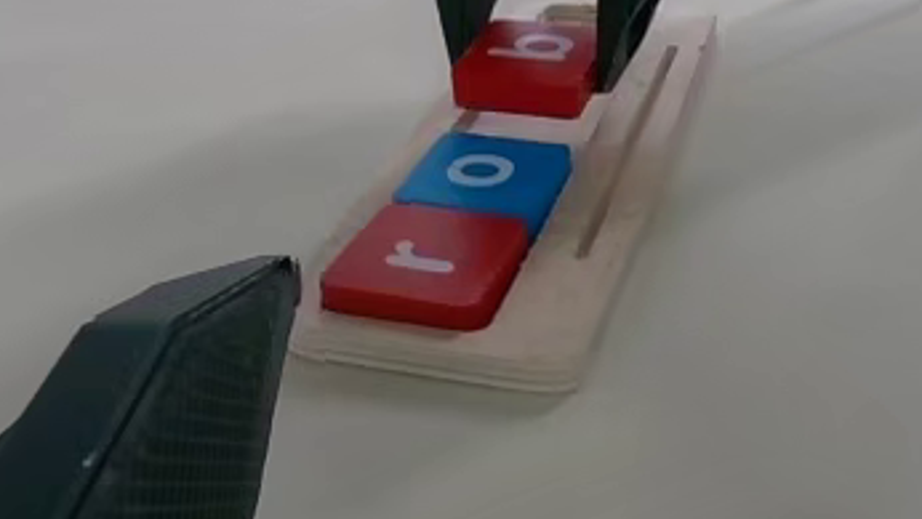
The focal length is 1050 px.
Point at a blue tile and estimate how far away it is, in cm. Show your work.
Location: (470, 174)
Opposite edges: (423, 160), (560, 193)
Apparent size = √((560 − 423)² + (193 − 160)²) = 141 px
Actual size ≈ 2.9 cm
Distance from the camera = focal length × actual size / apparent size = 1050 × 2.9 / 141 = 21.6 cm
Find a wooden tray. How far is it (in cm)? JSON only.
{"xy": [536, 347], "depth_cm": 17.2}
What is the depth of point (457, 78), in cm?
22.7
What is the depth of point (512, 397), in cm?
17.2
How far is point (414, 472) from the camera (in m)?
0.158
